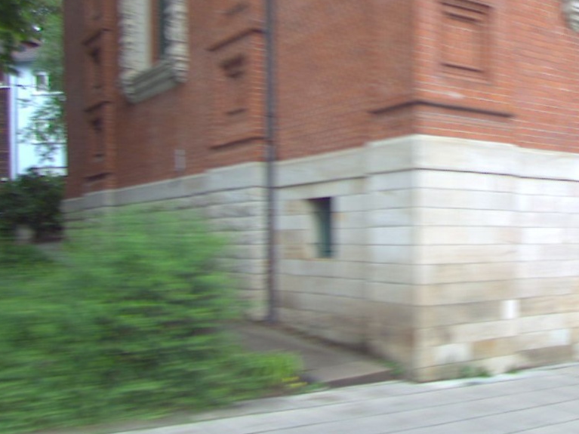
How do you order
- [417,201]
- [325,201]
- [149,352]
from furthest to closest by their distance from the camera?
[325,201] > [417,201] > [149,352]

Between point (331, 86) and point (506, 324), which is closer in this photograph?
point (506, 324)

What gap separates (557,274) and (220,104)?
557cm

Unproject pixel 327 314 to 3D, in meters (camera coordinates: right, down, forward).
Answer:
(0.50, 1.18, 9.41)

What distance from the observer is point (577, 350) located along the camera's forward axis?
30.0 feet

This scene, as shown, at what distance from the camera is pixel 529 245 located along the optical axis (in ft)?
28.9

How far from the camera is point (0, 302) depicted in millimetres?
6300

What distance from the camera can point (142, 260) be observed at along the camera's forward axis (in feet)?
21.2

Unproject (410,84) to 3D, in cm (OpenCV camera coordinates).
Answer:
(129, -136, 791)

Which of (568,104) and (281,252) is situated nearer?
(568,104)

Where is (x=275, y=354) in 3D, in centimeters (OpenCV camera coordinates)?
(-13, 135, 770)

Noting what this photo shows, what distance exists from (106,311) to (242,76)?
5.69 m

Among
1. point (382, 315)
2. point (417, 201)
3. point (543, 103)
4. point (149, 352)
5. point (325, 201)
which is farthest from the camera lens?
point (325, 201)

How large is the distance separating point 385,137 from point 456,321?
2077 millimetres

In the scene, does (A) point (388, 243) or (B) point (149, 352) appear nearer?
(B) point (149, 352)

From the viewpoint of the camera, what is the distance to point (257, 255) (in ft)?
34.7

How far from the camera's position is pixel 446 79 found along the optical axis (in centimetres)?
800

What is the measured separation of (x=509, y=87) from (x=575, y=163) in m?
1.51

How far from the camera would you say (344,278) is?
358 inches

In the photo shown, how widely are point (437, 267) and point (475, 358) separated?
114cm

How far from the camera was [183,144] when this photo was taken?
13149mm

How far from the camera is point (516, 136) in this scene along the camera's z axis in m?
8.46

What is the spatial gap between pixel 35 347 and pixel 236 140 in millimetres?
5374
